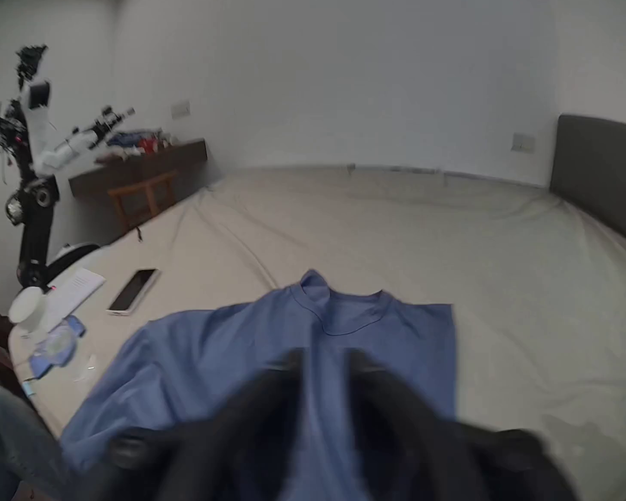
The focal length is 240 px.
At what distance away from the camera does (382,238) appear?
57.7 cm

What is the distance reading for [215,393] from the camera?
25.1 centimetres

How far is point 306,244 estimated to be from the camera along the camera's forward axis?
57.4 centimetres

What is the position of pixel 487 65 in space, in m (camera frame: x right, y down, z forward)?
(0.933, -1.000, 0.836)

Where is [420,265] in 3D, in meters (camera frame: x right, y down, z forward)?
(0.221, 0.032, 0.473)

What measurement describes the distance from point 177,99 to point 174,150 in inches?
19.48

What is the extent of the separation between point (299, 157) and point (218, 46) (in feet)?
3.007

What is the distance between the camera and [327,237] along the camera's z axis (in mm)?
601

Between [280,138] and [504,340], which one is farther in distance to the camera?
[280,138]

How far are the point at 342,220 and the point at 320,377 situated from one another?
489mm

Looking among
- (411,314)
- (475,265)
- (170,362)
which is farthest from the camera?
(475,265)

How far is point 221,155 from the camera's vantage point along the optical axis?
1464 millimetres

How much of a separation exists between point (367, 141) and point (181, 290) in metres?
1.191

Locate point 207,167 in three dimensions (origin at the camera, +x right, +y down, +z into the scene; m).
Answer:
(-0.729, -0.566, 1.530)

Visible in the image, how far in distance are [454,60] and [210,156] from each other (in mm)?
1597

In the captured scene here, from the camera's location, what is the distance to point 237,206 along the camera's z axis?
85.2cm

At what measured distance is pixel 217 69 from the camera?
1.170 meters

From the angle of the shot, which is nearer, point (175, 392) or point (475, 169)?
point (175, 392)

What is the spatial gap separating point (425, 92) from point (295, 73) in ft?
2.340

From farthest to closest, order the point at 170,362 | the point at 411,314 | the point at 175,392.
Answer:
1. the point at 411,314
2. the point at 170,362
3. the point at 175,392

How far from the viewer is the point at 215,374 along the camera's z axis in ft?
0.899

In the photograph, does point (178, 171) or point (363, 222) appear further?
point (178, 171)

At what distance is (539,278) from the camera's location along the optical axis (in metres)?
0.382
